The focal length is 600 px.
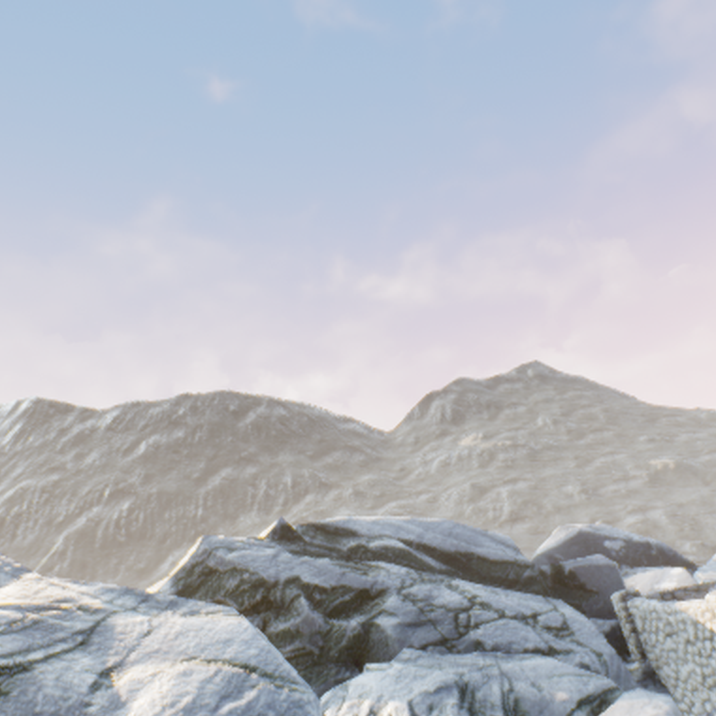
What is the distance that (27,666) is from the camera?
9.13 metres

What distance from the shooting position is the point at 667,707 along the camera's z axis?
1005cm

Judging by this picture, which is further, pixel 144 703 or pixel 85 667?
pixel 85 667

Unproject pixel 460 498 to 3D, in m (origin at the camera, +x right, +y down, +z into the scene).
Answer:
(12.62, 17.02, 77.22)

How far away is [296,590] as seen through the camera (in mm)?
16991

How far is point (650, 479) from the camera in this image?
73980mm

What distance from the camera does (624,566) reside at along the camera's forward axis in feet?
94.0

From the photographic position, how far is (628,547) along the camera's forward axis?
95.2 feet

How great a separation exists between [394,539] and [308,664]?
18.1 ft

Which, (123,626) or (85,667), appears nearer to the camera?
(85,667)

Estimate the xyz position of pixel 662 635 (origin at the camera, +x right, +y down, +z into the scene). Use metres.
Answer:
(8.15, 7.36, 17.29)

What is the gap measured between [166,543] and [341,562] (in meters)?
68.3

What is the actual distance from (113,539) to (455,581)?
7179 cm

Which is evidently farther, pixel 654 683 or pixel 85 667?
pixel 654 683

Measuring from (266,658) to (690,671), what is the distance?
12.0 meters

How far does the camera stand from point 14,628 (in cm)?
1010

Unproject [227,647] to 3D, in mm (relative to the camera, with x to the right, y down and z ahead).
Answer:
(-2134, 4639, 10443)

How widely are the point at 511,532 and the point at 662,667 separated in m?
48.1

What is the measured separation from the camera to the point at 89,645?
1034 centimetres

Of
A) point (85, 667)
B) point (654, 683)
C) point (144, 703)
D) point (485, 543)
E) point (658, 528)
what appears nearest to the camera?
point (144, 703)

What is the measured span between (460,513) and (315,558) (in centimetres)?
5739

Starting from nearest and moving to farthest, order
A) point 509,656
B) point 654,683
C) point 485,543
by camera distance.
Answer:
point 509,656, point 654,683, point 485,543

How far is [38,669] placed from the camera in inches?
358
